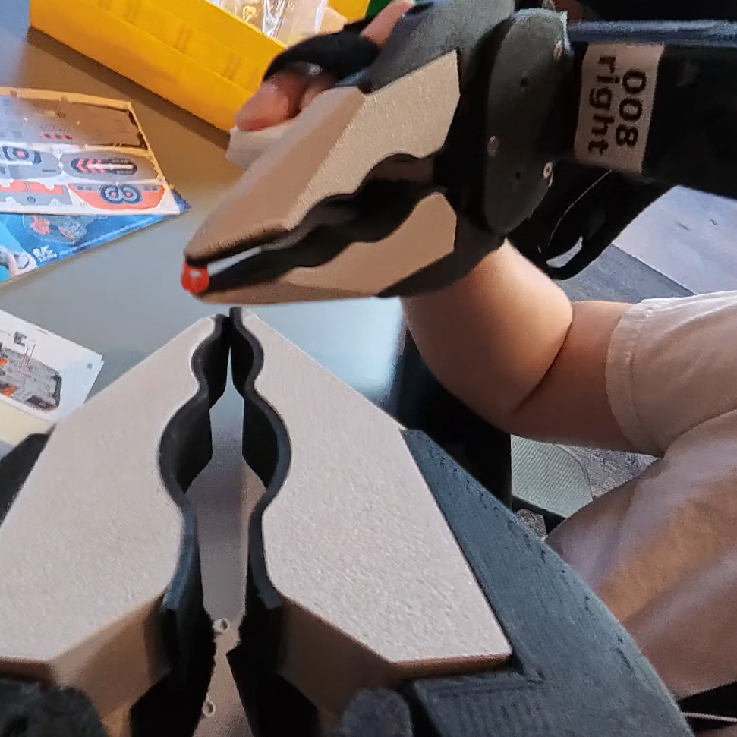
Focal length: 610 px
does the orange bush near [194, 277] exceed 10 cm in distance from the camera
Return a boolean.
true
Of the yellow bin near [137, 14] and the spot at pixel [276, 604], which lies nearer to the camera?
I'd say the spot at pixel [276, 604].
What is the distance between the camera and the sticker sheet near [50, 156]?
42.4 cm.
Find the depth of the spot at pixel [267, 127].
About 18.9 cm from the camera.
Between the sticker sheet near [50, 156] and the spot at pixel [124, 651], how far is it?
That's roughly 46.3 cm.
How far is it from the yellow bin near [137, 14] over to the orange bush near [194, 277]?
That's roughly 44.4 cm.
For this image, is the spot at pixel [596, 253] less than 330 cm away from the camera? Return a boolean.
true
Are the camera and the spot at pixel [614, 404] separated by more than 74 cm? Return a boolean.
false
